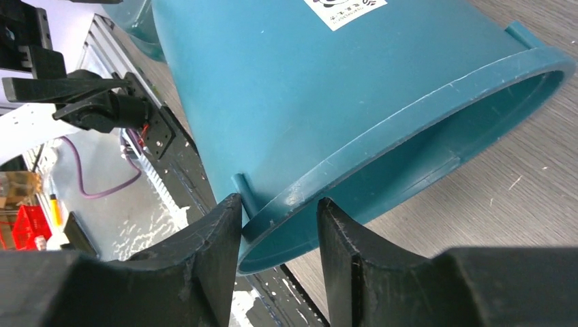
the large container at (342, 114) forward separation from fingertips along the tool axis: 0.6 inches
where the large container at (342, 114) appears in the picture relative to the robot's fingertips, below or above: above
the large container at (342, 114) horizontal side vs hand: right
